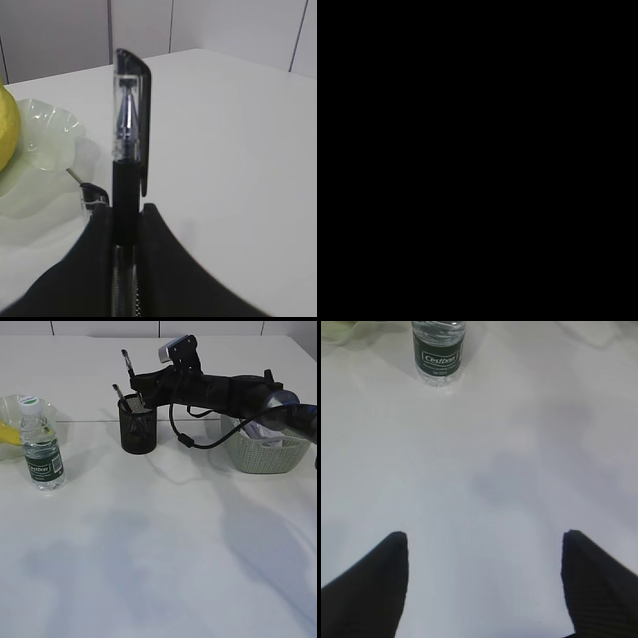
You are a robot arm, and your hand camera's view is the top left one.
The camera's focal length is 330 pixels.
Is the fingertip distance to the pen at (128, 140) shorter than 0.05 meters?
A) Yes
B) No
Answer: A) Yes
